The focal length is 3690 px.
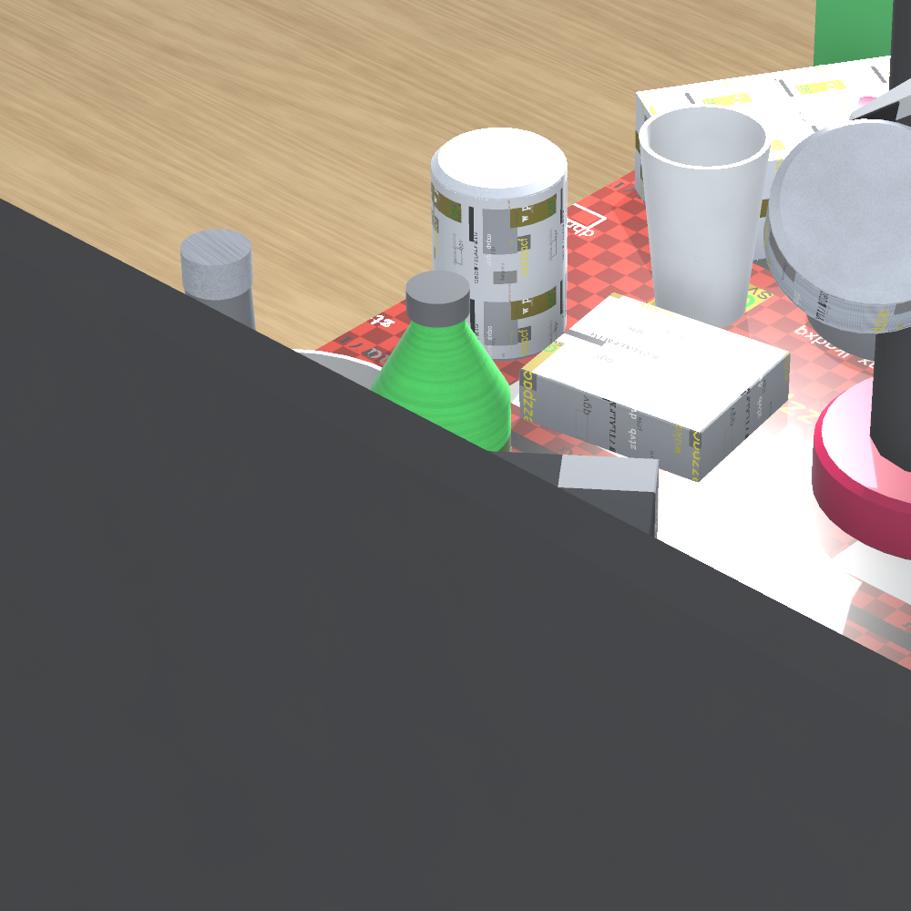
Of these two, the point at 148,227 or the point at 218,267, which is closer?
the point at 218,267

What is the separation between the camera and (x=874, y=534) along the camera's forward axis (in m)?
1.88

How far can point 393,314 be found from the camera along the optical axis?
2076 millimetres

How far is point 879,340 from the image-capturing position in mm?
1867

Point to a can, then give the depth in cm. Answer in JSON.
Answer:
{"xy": [504, 235], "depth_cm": 198.5}

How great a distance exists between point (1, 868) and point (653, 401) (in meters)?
0.72

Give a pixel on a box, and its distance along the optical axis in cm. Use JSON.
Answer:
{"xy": [654, 385], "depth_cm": 195.5}

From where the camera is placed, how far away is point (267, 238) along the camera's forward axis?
12.112 feet

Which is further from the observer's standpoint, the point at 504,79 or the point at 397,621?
the point at 504,79

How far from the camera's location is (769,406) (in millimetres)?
1980

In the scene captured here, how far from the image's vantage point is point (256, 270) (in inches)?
143.38

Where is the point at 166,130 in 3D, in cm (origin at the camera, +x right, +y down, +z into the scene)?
(-30.3, -34.1, 387.5)

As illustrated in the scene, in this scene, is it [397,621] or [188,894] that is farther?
[188,894]

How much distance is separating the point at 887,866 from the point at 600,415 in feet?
3.29

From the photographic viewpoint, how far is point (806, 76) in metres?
2.16

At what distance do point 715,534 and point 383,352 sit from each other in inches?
9.74

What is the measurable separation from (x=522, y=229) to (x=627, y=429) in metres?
0.13

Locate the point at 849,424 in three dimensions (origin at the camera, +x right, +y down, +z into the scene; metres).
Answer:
(0.204, -0.016, 1.917)

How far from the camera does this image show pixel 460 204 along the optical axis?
1.98 metres
